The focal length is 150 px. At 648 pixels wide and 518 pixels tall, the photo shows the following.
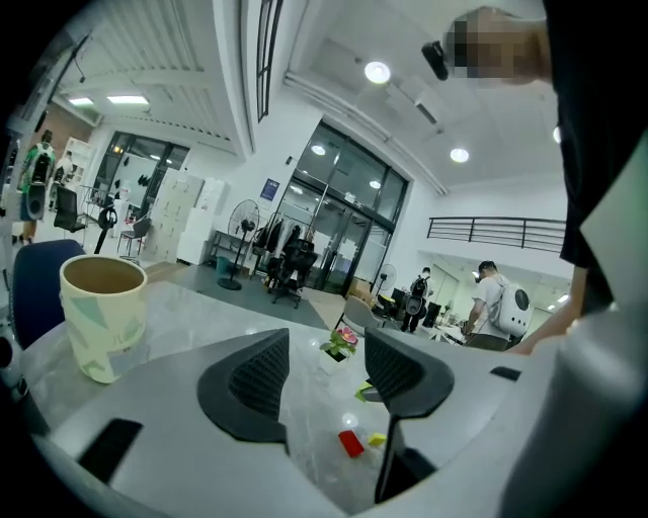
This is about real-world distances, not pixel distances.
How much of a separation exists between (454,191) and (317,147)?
4992mm

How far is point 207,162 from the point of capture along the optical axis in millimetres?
2503

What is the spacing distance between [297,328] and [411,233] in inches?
205.04

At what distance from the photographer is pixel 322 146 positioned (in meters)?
3.700

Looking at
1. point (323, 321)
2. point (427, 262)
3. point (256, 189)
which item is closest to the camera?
point (323, 321)

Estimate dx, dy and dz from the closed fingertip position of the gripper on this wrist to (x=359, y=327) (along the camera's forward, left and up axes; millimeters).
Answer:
(1417, -322, -700)

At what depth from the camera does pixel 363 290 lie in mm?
3974

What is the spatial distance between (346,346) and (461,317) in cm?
726.3

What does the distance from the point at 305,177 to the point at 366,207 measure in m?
1.931

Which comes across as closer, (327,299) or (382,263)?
(327,299)

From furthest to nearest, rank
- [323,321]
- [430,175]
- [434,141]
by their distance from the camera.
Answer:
1. [430,175]
2. [434,141]
3. [323,321]

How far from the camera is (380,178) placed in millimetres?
4530

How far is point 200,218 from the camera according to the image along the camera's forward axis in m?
2.302

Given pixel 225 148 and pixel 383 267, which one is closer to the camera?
pixel 225 148

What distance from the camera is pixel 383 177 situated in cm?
455.0

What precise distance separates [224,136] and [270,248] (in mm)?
2756

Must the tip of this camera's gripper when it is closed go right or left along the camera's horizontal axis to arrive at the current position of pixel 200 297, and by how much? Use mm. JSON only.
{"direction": "left", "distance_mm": 534}

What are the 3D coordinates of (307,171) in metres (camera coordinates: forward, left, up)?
(3.654, 0.562, 2.222)

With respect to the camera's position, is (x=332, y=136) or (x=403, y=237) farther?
(x=403, y=237)

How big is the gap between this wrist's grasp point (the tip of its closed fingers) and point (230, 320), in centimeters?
55.5

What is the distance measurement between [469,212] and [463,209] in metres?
0.276

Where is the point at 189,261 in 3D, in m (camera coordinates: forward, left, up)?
(2.322, 2.647, -0.092)

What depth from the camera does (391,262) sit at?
460.9 centimetres

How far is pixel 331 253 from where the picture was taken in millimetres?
4206

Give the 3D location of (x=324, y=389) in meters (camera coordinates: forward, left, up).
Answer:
(0.353, 0.013, -0.375)

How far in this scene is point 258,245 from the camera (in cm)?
305.6

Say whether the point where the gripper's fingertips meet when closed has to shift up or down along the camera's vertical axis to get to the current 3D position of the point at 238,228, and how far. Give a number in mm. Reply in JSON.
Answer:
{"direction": "up", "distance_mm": 667}
